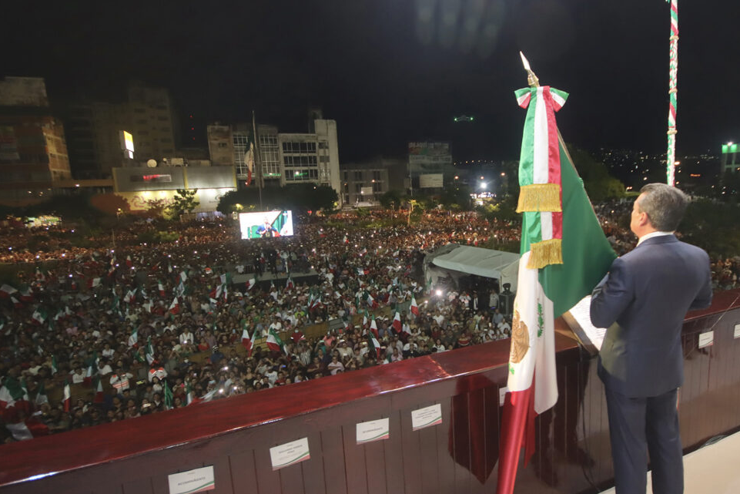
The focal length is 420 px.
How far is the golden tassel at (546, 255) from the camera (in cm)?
173.6
